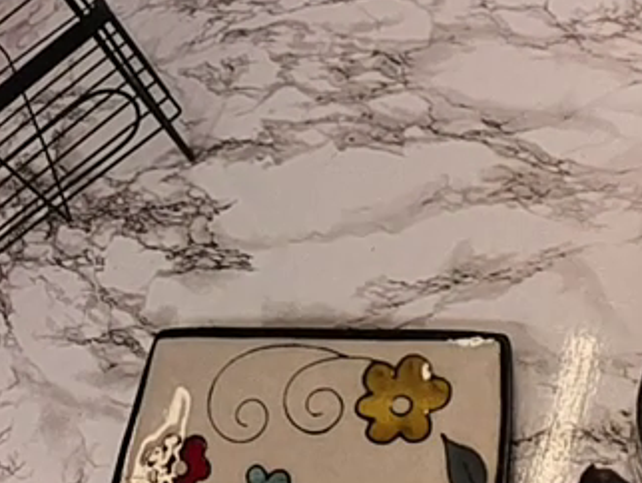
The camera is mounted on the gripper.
> Could you estimate how far point <379, 308> is from the camera in cm?
39.2
> Give me the depth of point <579, 278>. Measure in cm.
35.9
> How far from the camera would you say point <270, 66> is in cm?
52.6
> Give me the range from the camera to point <411, 284>. Measure in cm.
39.3
> Point <242, 444> is how far from the camera in cm?
36.3
